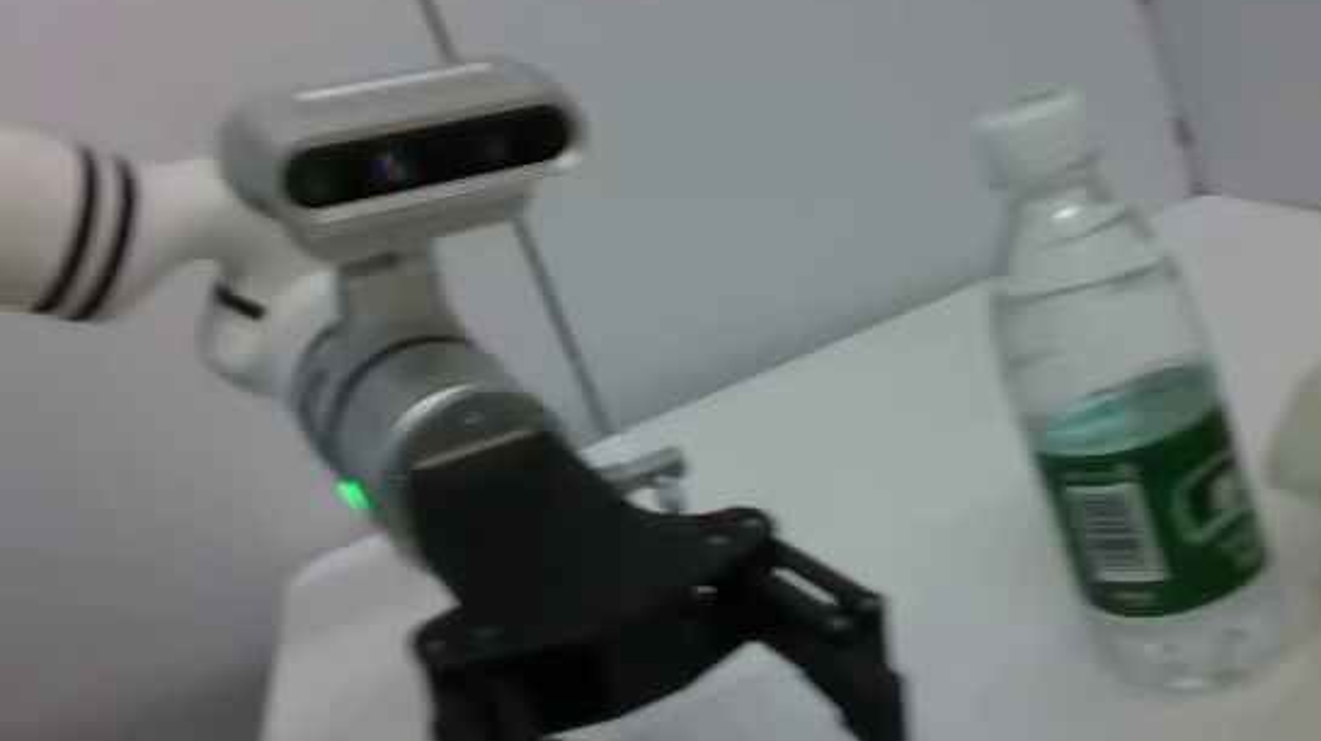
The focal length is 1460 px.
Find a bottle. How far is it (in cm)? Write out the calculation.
Position in the image: (1101, 337)
Endpoints: (1031, 97), (1201, 688)
Apparent size = sqrt((1201 - 1031)^2 + (688 - 97)^2) = 615 px
Physical size ≈ 17.9 cm
Distance from the camera = focal length * physical size / apparent size = 1460 * 17.9 / 615 = 42.5 cm
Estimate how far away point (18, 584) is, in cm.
81.2
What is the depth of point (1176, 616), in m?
0.423
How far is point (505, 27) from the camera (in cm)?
82.3
